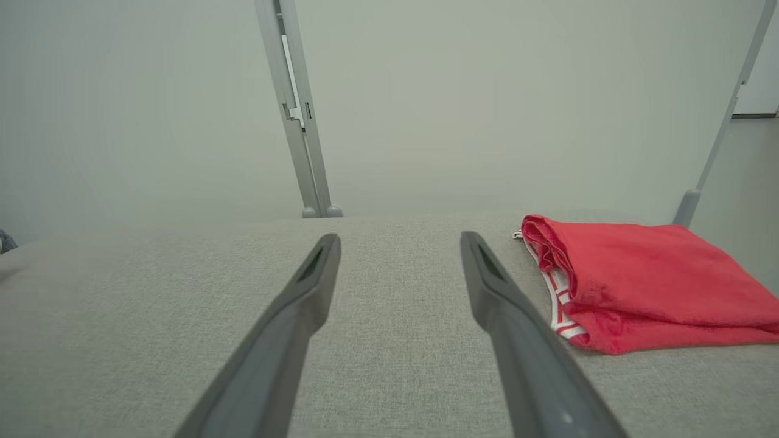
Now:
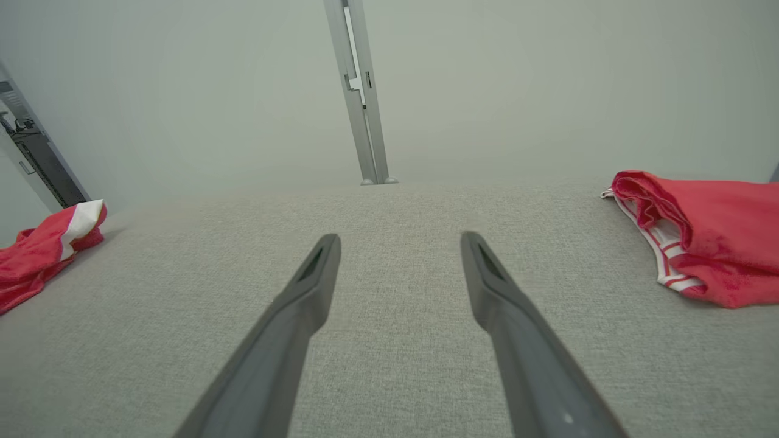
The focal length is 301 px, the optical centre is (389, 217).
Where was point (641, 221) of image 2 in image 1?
[542, 265]
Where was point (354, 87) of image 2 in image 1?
[294, 116]
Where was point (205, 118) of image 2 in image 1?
[132, 142]
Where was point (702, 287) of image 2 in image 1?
[586, 336]
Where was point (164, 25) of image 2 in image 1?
[89, 45]
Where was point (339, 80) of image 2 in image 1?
[278, 109]
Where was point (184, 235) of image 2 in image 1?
[85, 279]
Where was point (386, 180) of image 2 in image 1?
[328, 208]
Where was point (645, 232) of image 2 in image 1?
[546, 275]
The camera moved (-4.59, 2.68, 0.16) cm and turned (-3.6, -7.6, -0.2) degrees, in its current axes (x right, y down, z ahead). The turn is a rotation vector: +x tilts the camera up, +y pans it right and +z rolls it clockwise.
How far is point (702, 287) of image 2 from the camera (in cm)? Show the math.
Match in image 1: (586, 336)
Lens distortion: too large to triangulate
Estimated depth ≈ 20.7 cm
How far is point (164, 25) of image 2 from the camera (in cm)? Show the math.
Match in image 1: (89, 45)
Lens distortion: too large to triangulate
Estimated depth ≈ 68.8 cm
